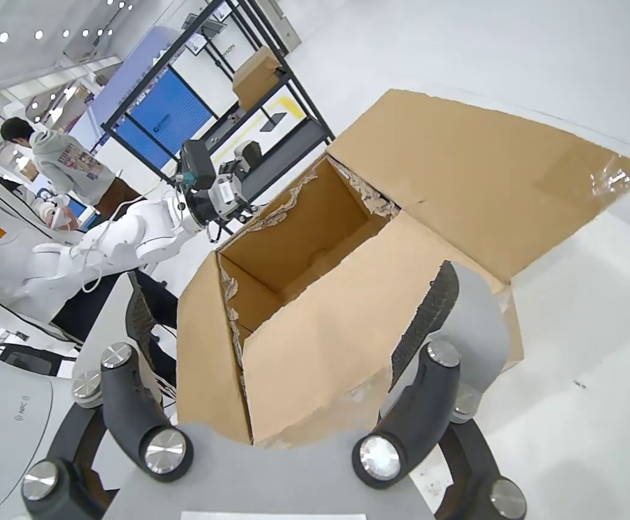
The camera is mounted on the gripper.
Query: Is it the surface at x=199, y=223 or the surface at x=260, y=98 that's farther from the camera?
Result: The surface at x=260, y=98
Query: Is the camera more than 90 centimetres away from the surface at x=483, y=41?
Result: Yes
Query: What's the difference between how far the surface at x=517, y=1 is and how far the surface at x=192, y=162 is from the camera in centimetres? Write numbers in words.
Result: One hundred twenty-seven centimetres
Query: Who's closer to the camera, the surface at x=196, y=172 or the surface at x=144, y=210?
Result: The surface at x=196, y=172
